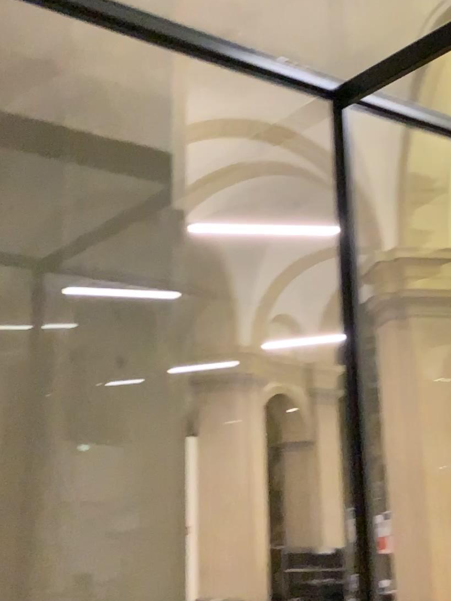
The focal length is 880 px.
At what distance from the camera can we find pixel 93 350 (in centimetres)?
293

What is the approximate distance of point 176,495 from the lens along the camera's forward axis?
3204mm

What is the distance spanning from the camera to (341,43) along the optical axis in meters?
3.11

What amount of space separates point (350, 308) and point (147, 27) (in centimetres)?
117

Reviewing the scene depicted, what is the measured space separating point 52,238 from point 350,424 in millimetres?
1168

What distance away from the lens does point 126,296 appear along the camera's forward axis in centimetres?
307

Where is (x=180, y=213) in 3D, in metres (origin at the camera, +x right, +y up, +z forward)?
(-0.18, 0.35, 3.57)

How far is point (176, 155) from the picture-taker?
3521 millimetres

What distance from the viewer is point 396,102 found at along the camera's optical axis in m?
3.40

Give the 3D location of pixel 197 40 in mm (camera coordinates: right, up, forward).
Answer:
(-93, 866, 2886)

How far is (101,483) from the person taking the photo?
2860 millimetres

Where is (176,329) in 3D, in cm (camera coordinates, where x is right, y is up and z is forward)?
(-19, -11, 337)

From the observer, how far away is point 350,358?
9.96ft

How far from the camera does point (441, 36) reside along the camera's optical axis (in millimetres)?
2897
